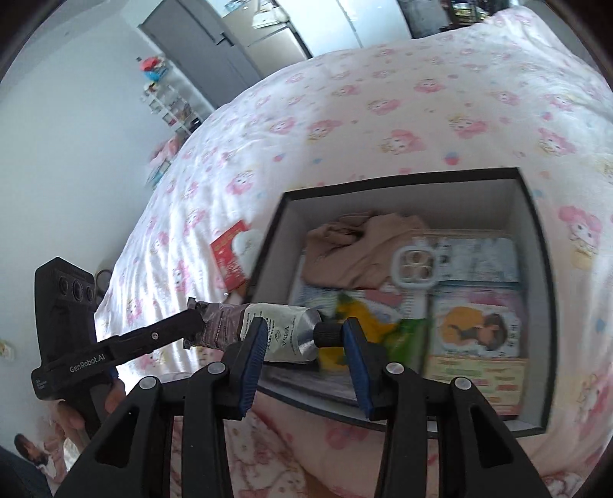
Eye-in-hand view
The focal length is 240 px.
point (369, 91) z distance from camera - 49.4 cm
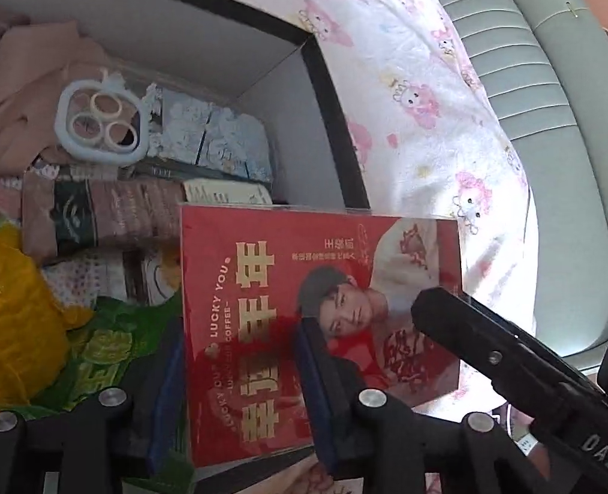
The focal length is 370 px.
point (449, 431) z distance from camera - 7.3 cm
